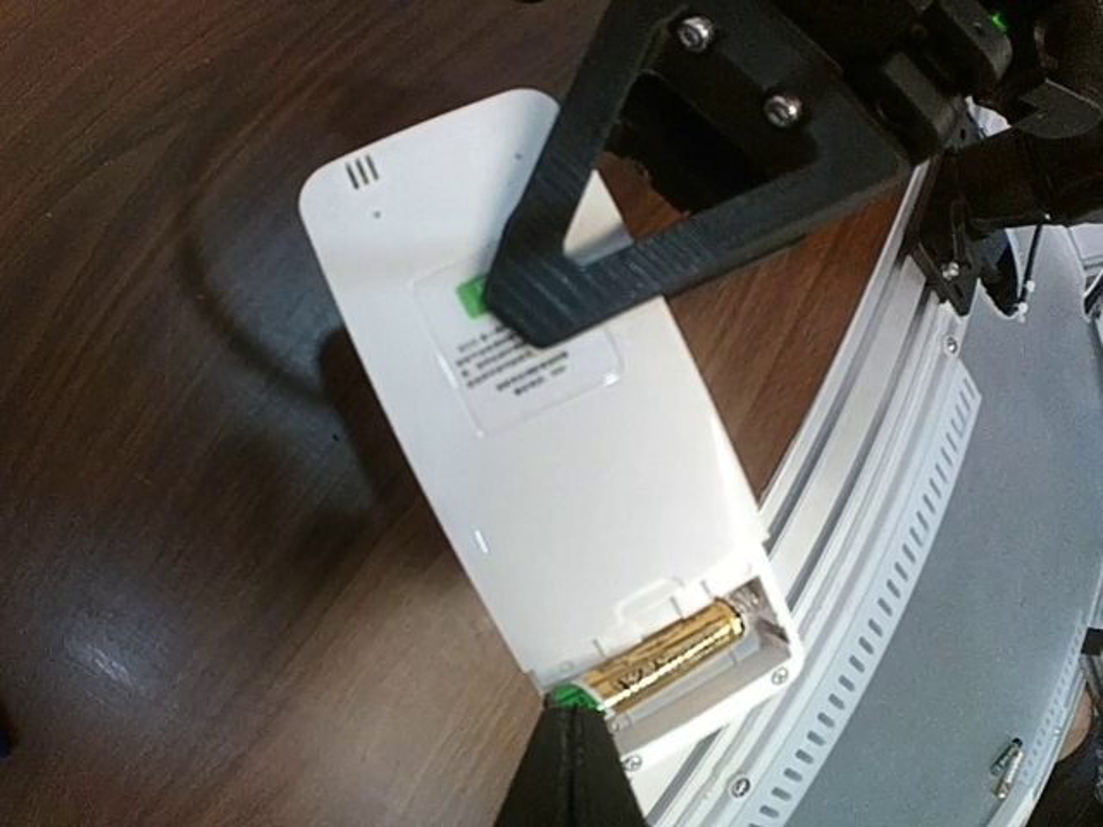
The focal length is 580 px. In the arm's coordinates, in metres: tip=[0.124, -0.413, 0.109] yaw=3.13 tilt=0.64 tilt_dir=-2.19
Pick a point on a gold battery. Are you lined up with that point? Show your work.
Gold battery: at (667, 655)
Where the gripper would land if lowered straight down: (453, 613)
Offset right in the image: about 0.022 m
Offset up in the image: about 0.011 m, ignoring height (the point only appears below the landing spot because of the viewpoint)
Image right, in the arm's axes = (cos(yaw), sin(yaw)) = (cos(3.13), sin(3.13)) = (-1.000, 0.012)
Image up, in the arm's axes = (-sin(yaw), cos(yaw)) = (-0.012, -1.000)
Move = offset right * image right + offset up * image up = 0.022 * (-1.000, 0.012) + 0.011 * (-0.012, -1.000) = (-0.022, -0.011) m
Goal = tip + move = (0.124, -0.413) + (-0.022, -0.011) = (0.102, -0.424) m
Length of the move = sqrt((-0.022)^2 + (-0.011)^2) = 0.025 m
Lined up (within 0.02 m)? 0.025 >= 0.02, so no
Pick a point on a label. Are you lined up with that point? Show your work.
Label: at (507, 379)
Where the gripper would land if lowered straight down: (453, 613)
Offset right in the image: about -0.011 m, ignoring height (the point only appears right of the landing spot because of the viewpoint)
Offset up in the image: about 0.063 m
Image right, in the arm's axes = (cos(yaw), sin(yaw)) = (cos(3.13), sin(3.13)) = (-1.000, 0.012)
Image up, in the arm's axes = (-sin(yaw), cos(yaw)) = (-0.012, -1.000)
Move = offset right * image right + offset up * image up = -0.011 * (-1.000, 0.012) + 0.063 * (-0.012, -1.000) = (0.010, -0.063) m
Goal = tip + move = (0.124, -0.413) + (0.010, -0.063) = (0.134, -0.476) m
Length of the move = sqrt(0.010^2 + (-0.063)^2) = 0.064 m
Lined up (within 0.02 m)? 0.064 >= 0.02, so no
